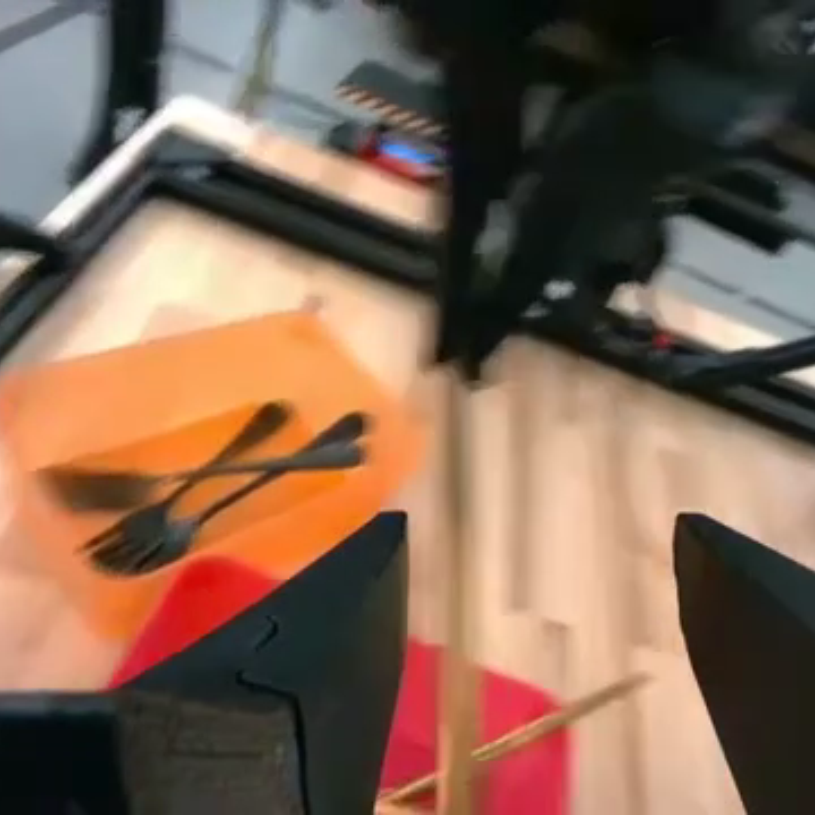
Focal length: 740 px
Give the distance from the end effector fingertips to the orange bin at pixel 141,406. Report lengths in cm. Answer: 35.6 cm
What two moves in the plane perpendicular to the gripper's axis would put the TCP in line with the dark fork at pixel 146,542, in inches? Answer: 7.0 in to the left, then 5.1 in down
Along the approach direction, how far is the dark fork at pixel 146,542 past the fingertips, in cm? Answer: 22.7 cm
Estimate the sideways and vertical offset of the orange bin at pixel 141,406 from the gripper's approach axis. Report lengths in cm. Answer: 19.7 cm to the left, then 7.9 cm down
